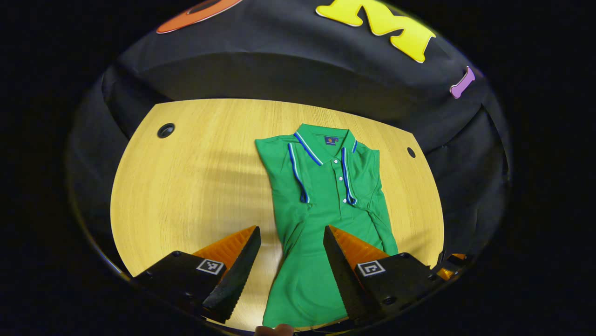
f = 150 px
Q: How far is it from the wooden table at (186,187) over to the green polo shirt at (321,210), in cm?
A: Approx. 27.0cm
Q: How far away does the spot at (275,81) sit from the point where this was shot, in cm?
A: Approx. 32.3cm
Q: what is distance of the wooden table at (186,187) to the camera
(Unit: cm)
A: Approx. 23.0cm
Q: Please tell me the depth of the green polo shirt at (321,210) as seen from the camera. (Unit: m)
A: Approx. 0.269m
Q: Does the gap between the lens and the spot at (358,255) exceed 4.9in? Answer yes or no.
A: No
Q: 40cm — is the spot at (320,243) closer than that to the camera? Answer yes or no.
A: Yes
